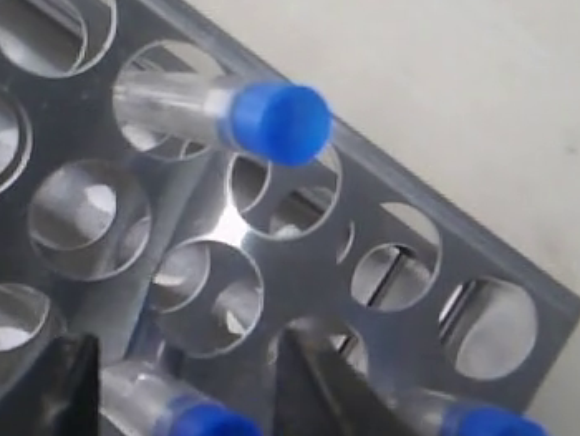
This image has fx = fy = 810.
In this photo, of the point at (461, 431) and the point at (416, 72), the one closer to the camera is the point at (461, 431).
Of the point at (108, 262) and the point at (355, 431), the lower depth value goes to the point at (355, 431).
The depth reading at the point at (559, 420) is 29 cm.
